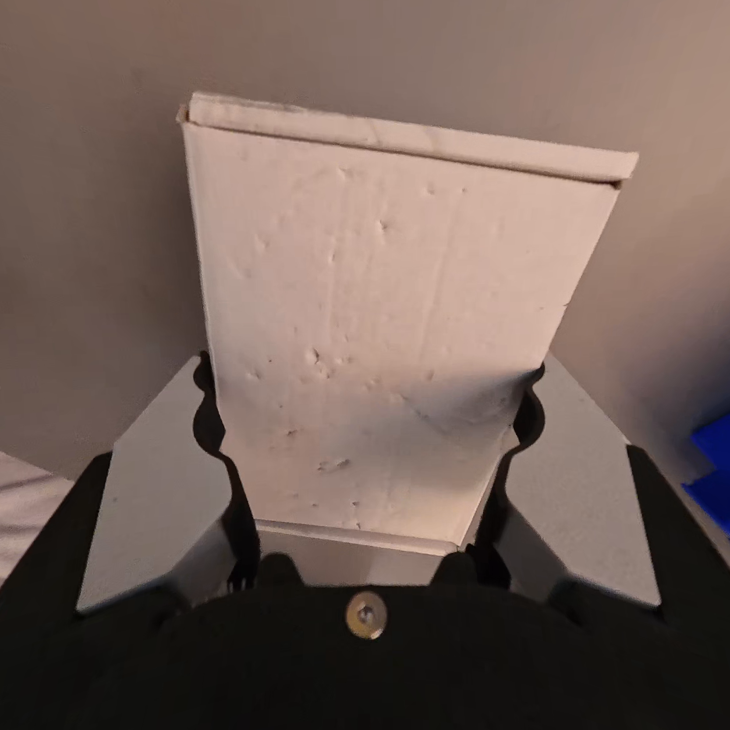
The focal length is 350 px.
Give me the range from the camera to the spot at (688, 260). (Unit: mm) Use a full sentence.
Relative to the camera, the spot at (688, 260) sits at a depth of 144 mm.

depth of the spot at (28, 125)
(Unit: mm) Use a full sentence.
From the viewpoint of this photo, the spot at (28, 125) is 136 mm away.

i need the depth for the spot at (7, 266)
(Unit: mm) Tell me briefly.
The spot at (7, 266) sits 164 mm from the camera.

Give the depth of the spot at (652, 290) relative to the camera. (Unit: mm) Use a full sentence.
From the lens, the spot at (652, 290) is about 151 mm away.

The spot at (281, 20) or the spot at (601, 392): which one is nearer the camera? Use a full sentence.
Checking the spot at (281, 20) against the spot at (601, 392), the one with less depth is the spot at (281, 20).

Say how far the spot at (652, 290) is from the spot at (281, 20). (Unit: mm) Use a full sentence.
A string stretched from the spot at (652, 290) to the spot at (281, 20) would measure 175 mm.

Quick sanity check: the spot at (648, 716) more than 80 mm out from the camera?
No

